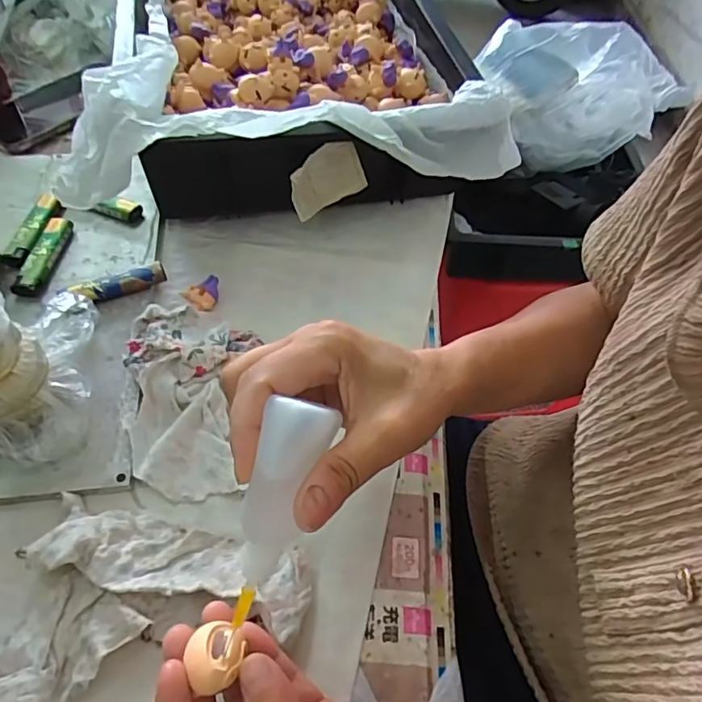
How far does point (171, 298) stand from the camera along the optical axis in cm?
44.1

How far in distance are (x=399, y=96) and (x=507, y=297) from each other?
355 mm

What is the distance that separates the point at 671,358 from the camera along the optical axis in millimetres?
221

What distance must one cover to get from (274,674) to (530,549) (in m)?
0.201

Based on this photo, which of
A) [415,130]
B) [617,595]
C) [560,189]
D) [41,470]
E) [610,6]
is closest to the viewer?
[617,595]

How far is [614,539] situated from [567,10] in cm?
254.4

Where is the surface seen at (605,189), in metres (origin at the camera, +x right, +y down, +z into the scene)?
(0.362, -0.230, 0.771)

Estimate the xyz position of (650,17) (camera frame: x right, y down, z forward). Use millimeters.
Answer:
(1030, -1147, 1865)

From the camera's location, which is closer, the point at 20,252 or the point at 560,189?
the point at 20,252

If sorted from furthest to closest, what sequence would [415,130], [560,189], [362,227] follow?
[560,189]
[362,227]
[415,130]

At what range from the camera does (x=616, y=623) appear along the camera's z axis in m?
0.267

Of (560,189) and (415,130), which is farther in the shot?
(560,189)

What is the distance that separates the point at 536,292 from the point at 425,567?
538mm

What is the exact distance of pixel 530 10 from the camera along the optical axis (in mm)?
2212

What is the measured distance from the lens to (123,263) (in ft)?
1.467

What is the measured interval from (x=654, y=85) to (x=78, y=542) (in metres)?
0.868

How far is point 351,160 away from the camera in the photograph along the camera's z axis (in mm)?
448

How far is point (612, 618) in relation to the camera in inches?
10.59

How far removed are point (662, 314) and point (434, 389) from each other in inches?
4.35

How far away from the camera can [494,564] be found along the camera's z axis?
1.303 feet

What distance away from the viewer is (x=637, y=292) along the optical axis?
27.6 cm

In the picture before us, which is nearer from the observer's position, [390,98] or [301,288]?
[301,288]

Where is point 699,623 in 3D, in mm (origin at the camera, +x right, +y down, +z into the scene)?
(144, 112, 224)
